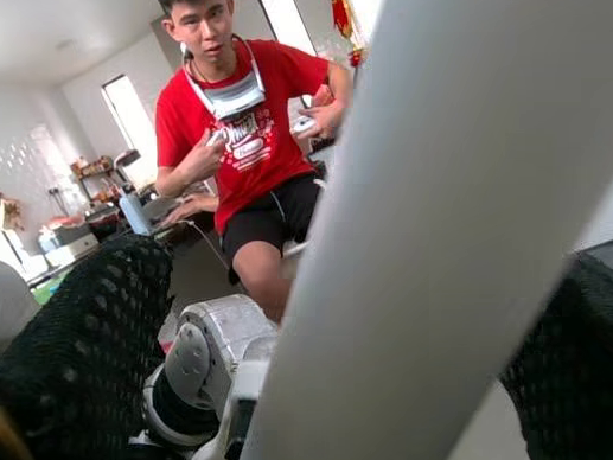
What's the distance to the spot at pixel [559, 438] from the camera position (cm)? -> roughly 7.0 centimetres
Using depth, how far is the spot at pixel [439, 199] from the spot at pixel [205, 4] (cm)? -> roughly 121.7 centimetres
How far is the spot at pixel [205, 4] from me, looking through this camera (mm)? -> roughly 1129 millimetres
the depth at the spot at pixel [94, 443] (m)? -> roughly 0.062 metres
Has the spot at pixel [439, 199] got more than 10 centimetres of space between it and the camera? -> no
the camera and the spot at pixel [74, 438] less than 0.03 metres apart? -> no
